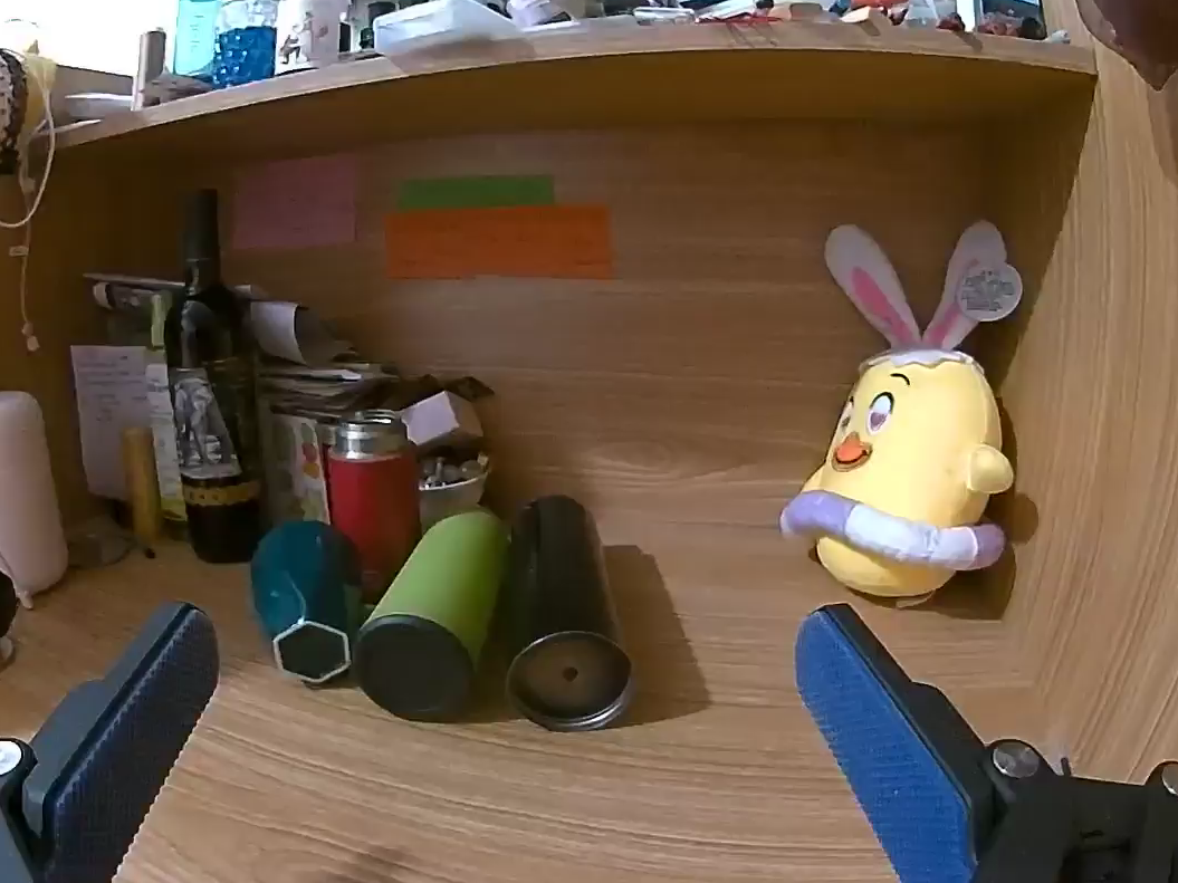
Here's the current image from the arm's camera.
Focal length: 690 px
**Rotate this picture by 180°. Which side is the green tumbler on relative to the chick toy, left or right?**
right

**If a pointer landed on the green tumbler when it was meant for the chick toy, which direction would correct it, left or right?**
right

